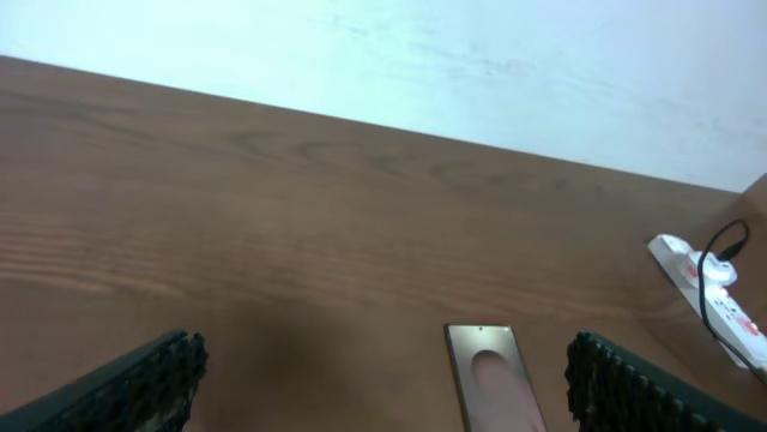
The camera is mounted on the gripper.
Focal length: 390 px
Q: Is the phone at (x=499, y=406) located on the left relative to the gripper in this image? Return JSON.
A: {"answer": false}
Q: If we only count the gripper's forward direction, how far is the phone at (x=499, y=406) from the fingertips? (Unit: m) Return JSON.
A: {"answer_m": 0.176}
